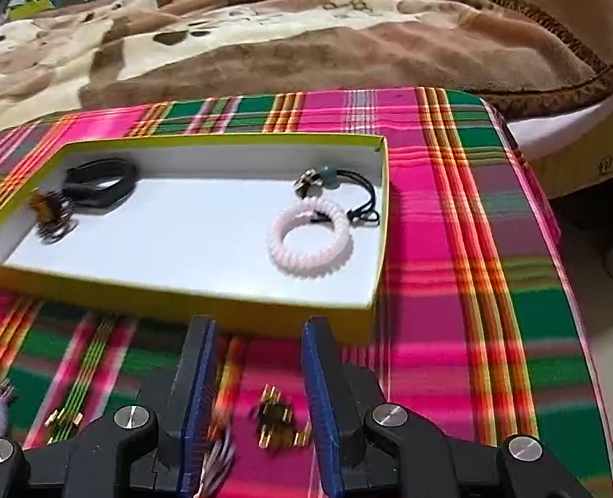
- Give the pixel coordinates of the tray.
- 179,294
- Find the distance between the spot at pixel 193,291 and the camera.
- About 21.6cm
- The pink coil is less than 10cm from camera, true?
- No
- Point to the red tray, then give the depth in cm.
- I don't see the red tray anywhere in the frame.
